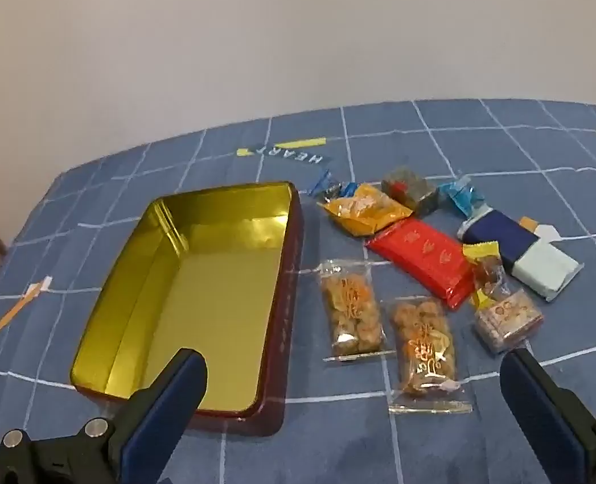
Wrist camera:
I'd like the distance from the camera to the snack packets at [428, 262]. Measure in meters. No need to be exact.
About 0.29 m from the camera.
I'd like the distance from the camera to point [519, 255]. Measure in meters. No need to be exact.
About 0.27 m from the camera.
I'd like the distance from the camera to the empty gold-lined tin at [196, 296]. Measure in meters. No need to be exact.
About 0.33 m from the camera.
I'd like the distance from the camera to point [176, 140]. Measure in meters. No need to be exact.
About 0.62 m from the camera.
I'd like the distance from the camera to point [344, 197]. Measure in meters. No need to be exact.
About 0.36 m from the camera.
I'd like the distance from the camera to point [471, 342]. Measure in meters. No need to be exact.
About 0.24 m from the camera.
